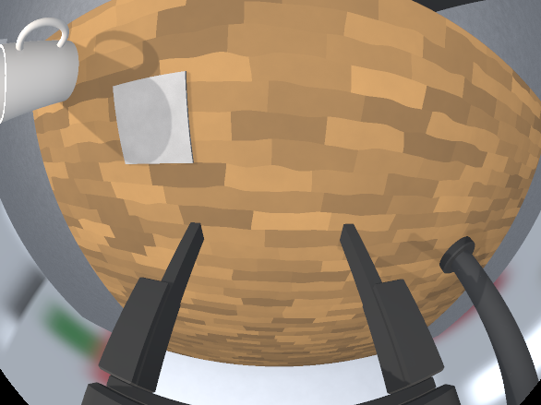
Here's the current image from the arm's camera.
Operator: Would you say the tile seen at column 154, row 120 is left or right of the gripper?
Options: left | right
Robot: left
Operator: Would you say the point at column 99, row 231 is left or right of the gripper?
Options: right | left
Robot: left
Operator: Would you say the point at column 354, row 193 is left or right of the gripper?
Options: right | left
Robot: right
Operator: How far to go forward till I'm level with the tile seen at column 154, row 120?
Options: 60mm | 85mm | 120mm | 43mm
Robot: 85mm
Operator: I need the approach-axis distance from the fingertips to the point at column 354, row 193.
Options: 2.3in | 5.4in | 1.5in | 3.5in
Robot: 3.5in
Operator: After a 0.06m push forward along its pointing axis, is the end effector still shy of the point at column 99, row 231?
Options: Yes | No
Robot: Yes
